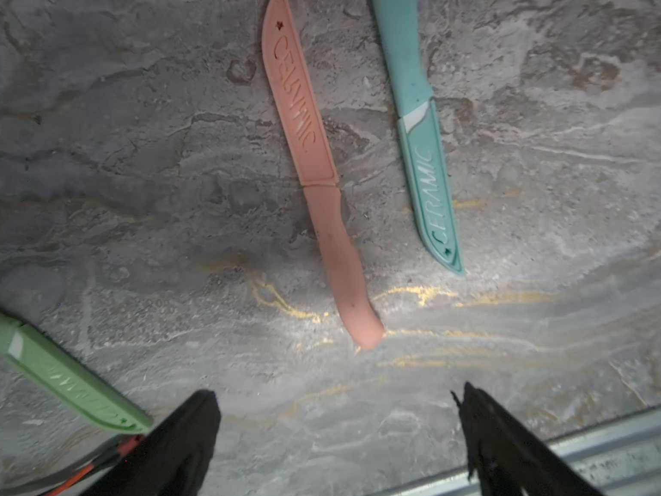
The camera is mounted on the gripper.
1. Which way does the salmon-pink fruit knife at pixel column 285, row 63 slide in the picture if it's pulled away from the teal knife at pixel column 414, row 106, right or left?
left
2. A cursor meant for the teal knife at pixel column 414, row 106 was placed on the salmon-pink fruit knife at pixel column 285, row 63 by mistake. Which direction, as seen in this photo, corrects it: right or left?
right
